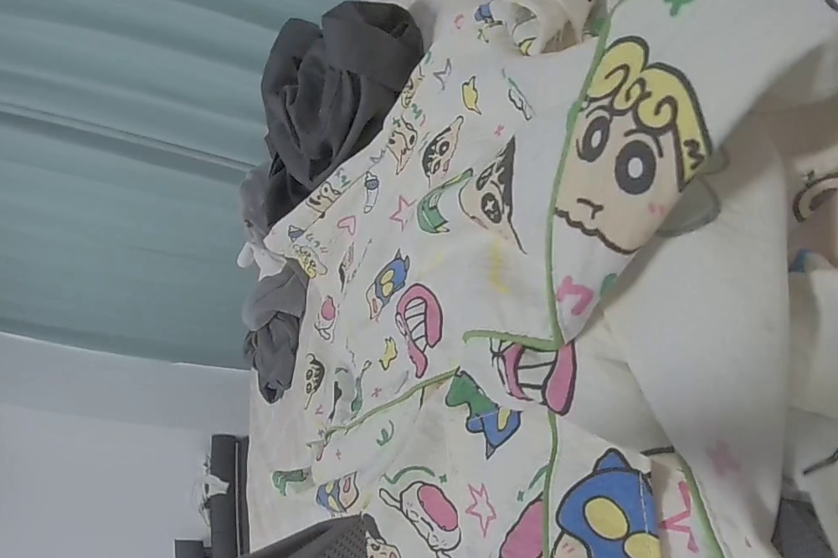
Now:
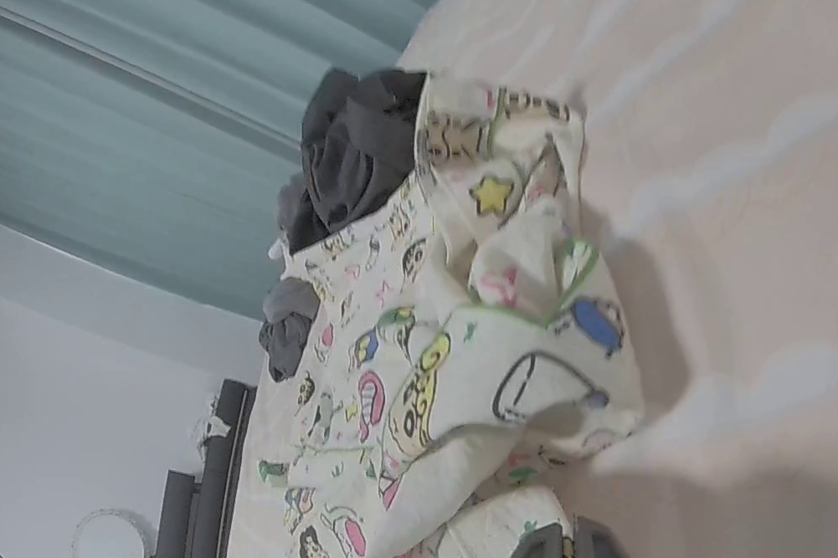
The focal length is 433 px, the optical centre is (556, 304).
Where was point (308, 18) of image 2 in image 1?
[238, 32]
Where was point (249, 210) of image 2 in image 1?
[209, 249]
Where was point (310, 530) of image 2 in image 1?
[365, 522]
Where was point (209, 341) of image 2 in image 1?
[189, 399]
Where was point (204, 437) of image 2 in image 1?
[204, 499]
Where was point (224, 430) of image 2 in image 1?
[223, 487]
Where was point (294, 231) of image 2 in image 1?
[266, 214]
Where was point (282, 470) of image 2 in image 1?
[303, 474]
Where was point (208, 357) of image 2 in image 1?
[192, 415]
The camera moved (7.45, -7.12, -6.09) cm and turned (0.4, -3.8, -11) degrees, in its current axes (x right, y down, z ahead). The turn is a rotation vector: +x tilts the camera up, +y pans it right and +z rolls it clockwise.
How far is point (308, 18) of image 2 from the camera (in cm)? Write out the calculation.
Match in image 1: (238, 32)
Lens distortion: too large to triangulate
Estimated depth ≈ 119.0 cm
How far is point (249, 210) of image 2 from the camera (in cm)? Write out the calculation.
Match in image 1: (209, 249)
Lens distortion: too large to triangulate
Estimated depth ≈ 183.1 cm
